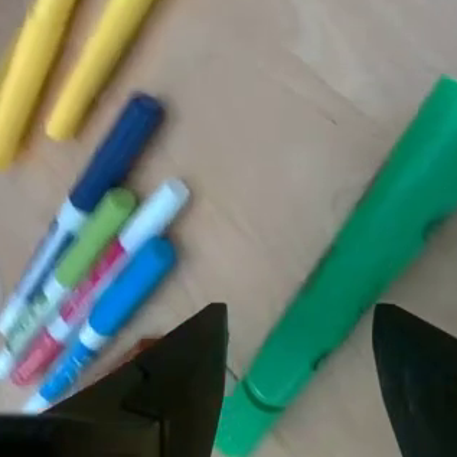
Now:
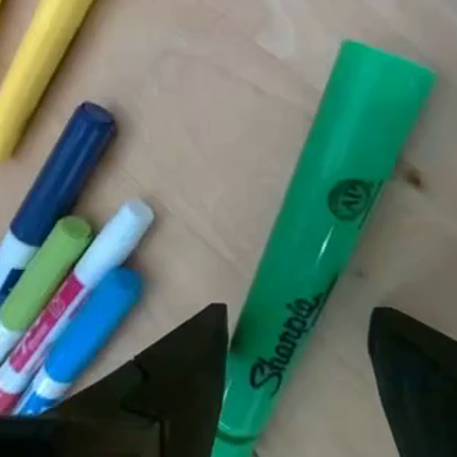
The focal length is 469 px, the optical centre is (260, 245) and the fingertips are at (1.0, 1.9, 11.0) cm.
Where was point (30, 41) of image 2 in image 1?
[97, 38]
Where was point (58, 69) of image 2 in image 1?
[118, 63]
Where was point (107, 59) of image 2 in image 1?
[160, 56]
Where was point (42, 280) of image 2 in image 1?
[92, 243]
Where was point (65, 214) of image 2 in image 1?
[114, 187]
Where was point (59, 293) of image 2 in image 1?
[105, 256]
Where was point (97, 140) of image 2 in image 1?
[146, 125]
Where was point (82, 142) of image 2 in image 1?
[134, 126]
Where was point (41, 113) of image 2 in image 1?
[101, 99]
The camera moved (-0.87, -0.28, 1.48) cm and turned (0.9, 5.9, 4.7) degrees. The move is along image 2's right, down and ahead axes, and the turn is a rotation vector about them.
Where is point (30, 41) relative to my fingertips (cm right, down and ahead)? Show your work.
In image 1: (97, 38)
Lens distortion: small, but the shift is too small to rely on once the turn is undone
Depth ≈ 11.4 cm
Right of the camera = (x - centre x) * depth / focal length = (30 - 260) * 11.4 / 469 = -5.6 cm
Down from the camera = (y - centre y) * depth / focal length = (41 - 245) * 11.4 / 469 = -5.0 cm
Offset = (right, down, depth) - fingertips = (-5.6, -5.0, 11.4) - (1.0, 1.9, 11.0) = (-6.6, -6.9, 0.4) cm
Between the fingers? no
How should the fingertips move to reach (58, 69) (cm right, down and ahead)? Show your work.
In image 1: (118, 63)
Lens distortion: small
Corrected for the turn = (118, 63) rotated by (-0.9, -5.9, -4.7) degrees = (50, 79)
Parallax in y = 79 - 69 = 10 px
Pixels from centre = 79 - 245 = -166 px
Depth = (focal length * move down - pixels from centre * move ahead) / parallax = (469 * (-0.28) - (-166) * 1.48) / 10 = (-131.32 - (-245.68)) / 10 = 114.36 / 10 = 11.4 cm
Right of the camera = (x - centre x) * depth / focal length = (58 - 260) * 11.4 / 469 = -4.9 cm
Down from the camera = (y - centre y) * depth / focal length = (69 - 245) * 11.4 / 469 = -4.3 cm
Offset = (right, down, depth) - fingertips = (-4.9, -4.3, 11.4) - (1.0, 1.9, 11.0) = (-5.9, -6.2, 0.4) cm
Between the fingers? no
